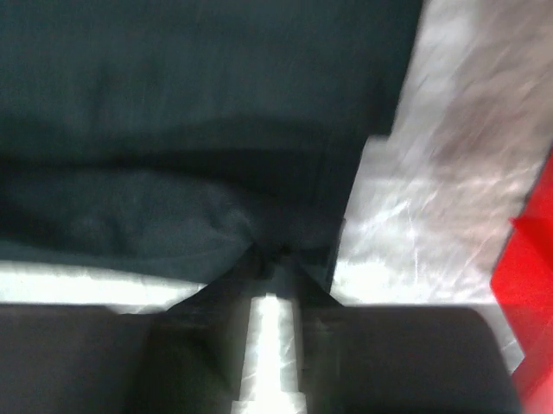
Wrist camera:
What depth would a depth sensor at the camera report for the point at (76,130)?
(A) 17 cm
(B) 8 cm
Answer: (A)
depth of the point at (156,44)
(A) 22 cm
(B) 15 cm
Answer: (B)
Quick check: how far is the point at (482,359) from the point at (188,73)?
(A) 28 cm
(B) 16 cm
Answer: (B)
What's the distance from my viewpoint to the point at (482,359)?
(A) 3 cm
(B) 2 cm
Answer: (A)
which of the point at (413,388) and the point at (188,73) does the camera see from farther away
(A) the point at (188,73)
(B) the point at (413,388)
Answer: (A)
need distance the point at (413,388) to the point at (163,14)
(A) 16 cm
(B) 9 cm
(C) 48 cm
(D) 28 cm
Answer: (A)
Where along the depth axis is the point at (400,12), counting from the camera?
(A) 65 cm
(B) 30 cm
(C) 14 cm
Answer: (C)
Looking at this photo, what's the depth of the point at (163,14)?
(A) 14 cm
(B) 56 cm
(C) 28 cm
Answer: (A)
